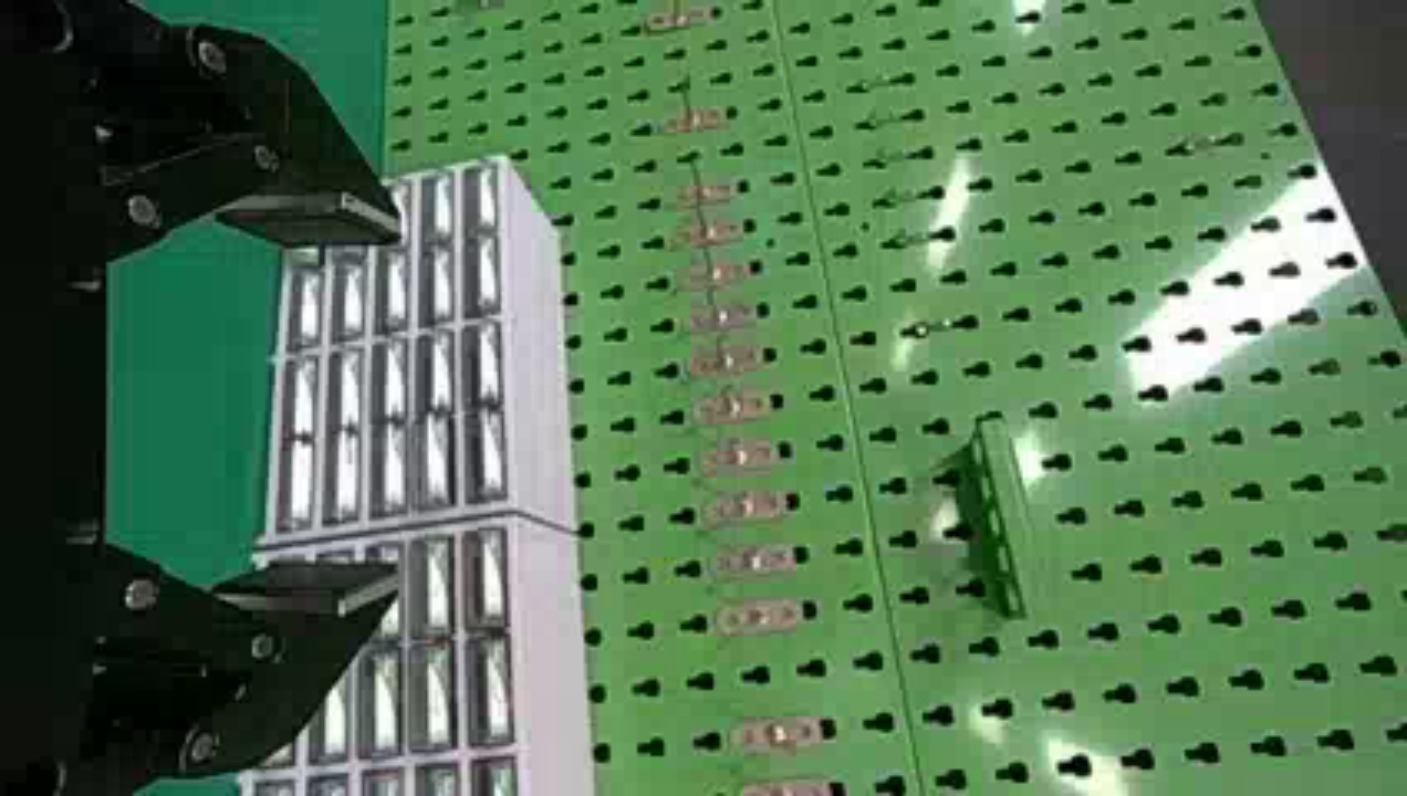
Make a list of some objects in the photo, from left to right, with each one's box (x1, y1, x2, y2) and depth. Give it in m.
- green pegboard: [388, 0, 1407, 796], 0.680 m
- green metal bracket: [966, 418, 1042, 617], 0.582 m

